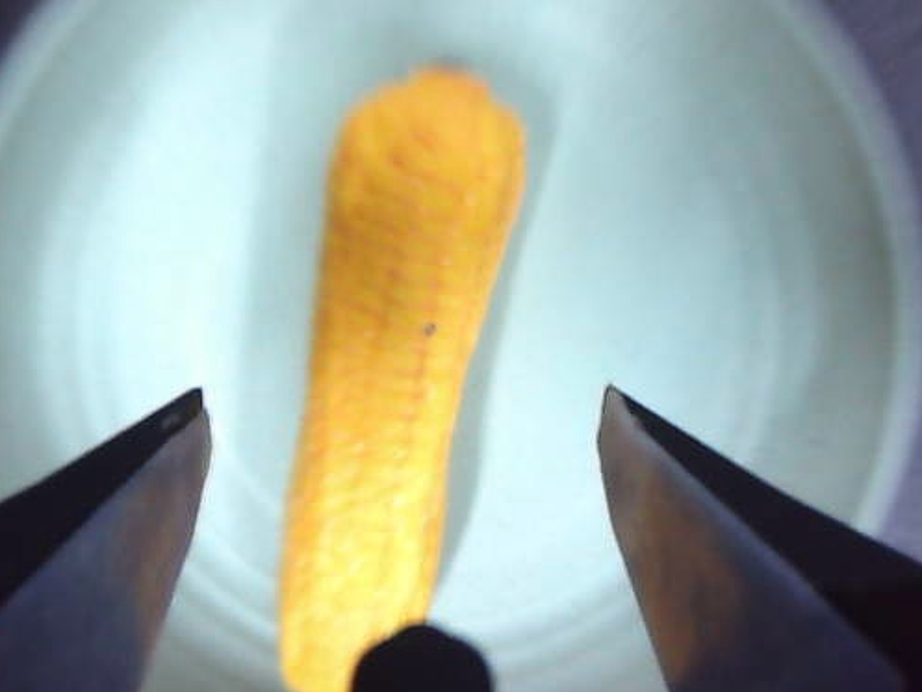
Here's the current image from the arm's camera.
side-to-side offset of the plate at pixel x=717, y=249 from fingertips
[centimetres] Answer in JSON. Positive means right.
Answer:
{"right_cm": 7.1}
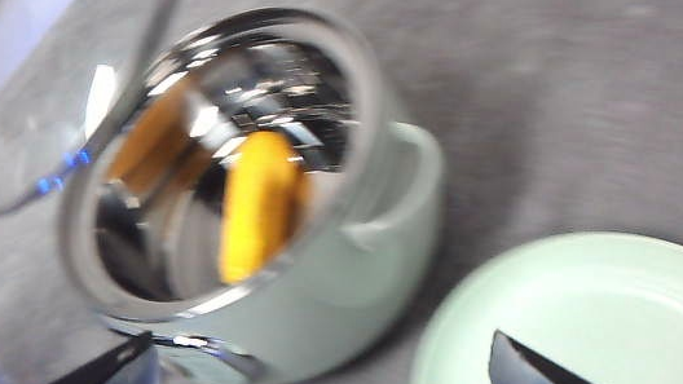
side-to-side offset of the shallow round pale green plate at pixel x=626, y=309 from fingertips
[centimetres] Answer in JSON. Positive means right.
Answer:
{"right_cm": 17.3}
